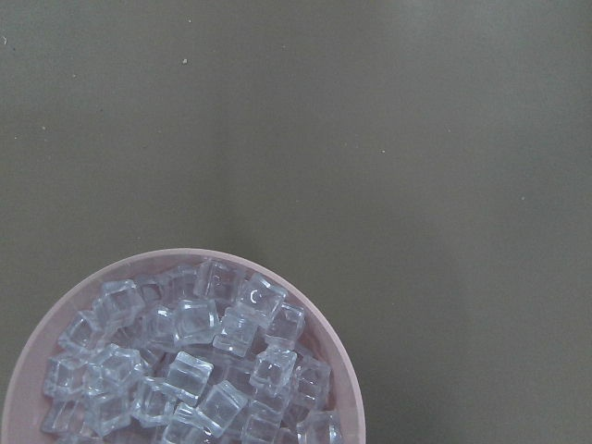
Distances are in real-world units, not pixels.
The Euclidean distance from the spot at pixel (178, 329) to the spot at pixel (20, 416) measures 0.102 metres.
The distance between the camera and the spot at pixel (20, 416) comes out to 0.250 metres.
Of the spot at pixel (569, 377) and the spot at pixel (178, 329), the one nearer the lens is the spot at pixel (178, 329).
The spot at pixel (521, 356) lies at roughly 0.324 metres from the camera.
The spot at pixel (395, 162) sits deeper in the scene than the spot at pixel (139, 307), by 0.077 metres.
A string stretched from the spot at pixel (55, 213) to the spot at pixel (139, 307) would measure 0.139 metres.
